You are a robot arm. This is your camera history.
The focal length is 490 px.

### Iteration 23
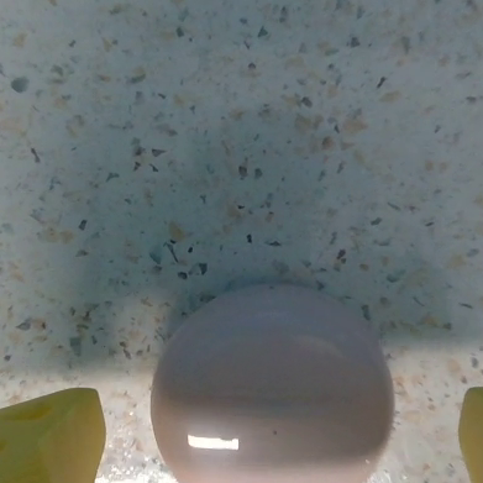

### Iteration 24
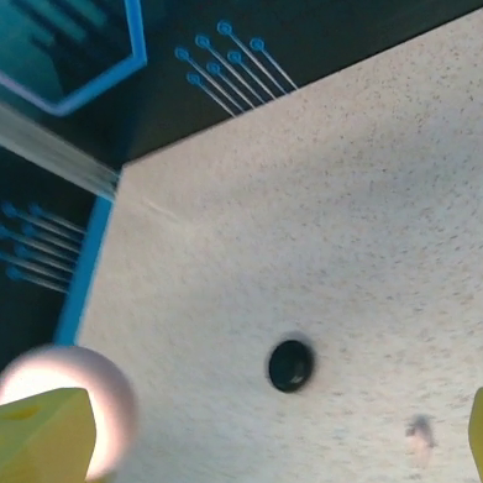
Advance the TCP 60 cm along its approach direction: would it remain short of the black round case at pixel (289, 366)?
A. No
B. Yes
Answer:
A
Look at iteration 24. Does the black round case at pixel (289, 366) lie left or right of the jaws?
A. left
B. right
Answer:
B
